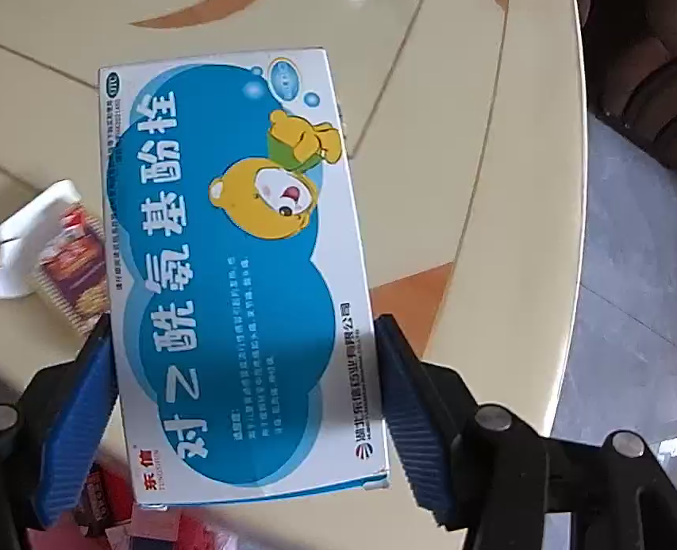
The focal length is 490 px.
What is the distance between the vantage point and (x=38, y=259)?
253 mm

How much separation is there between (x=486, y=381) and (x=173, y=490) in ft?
0.87

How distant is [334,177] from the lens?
0.11 meters

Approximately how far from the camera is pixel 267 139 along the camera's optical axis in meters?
0.11

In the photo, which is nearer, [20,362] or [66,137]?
[20,362]

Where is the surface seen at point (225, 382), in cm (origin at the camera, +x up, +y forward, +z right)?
(-2.4, 10.3, -2.4)

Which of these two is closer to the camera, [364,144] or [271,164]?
[271,164]

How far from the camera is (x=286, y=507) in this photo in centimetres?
26.2

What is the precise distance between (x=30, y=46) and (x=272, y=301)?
0.39 meters

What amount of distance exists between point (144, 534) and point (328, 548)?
40.3 cm

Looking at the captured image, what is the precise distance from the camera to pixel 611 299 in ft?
3.26

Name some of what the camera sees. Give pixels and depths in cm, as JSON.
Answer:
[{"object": "small purple packet", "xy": [75, 276], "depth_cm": 25.5}, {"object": "blue-and-white box", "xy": [245, 276], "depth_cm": 10.6}, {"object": "table", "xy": [507, 141], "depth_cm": 41.6}]

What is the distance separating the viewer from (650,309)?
3.337 ft

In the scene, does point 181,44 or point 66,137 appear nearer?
point 66,137

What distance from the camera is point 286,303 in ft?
0.35

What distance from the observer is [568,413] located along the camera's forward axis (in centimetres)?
86.3

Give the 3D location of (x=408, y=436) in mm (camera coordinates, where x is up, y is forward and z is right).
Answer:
(-33, 95, 15)

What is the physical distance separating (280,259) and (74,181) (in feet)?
0.86
